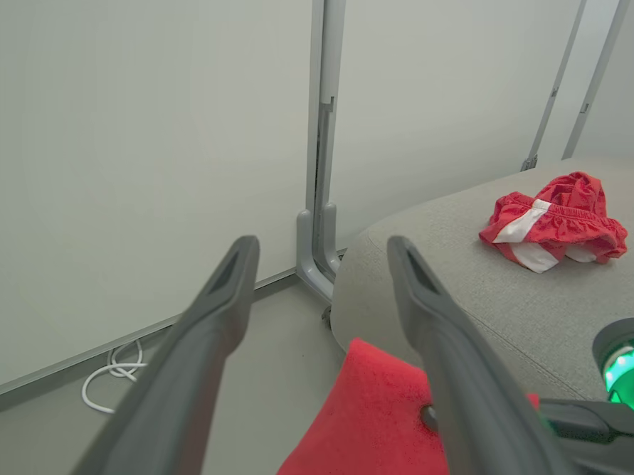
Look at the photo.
Query: Which sits further from the lens, the surface at (437,249) or the surface at (602,228)? Answer in JSON.
Result: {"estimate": "surface at (437,249)"}
Query: Which sits further from the lens, the surface at (252,437) or the surface at (361,185)? Answer in JSON.
Result: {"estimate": "surface at (361,185)"}
Query: Which sits further from the lens, the surface at (35,283) or the surface at (424,106)? Answer in JSON.
Result: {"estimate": "surface at (424,106)"}
